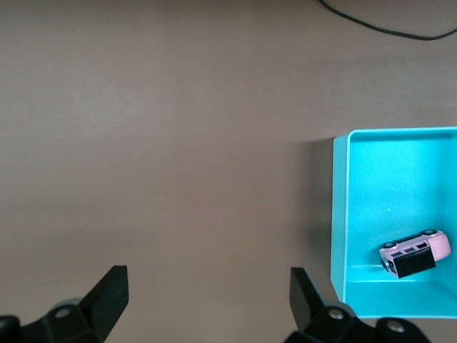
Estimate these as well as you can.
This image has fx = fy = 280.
sideways move to the bin located at (341, 214) (centimetres; count right as positive): +19.8
fingertip plane to the bin located at (341, 214) (centimetres): 28.6
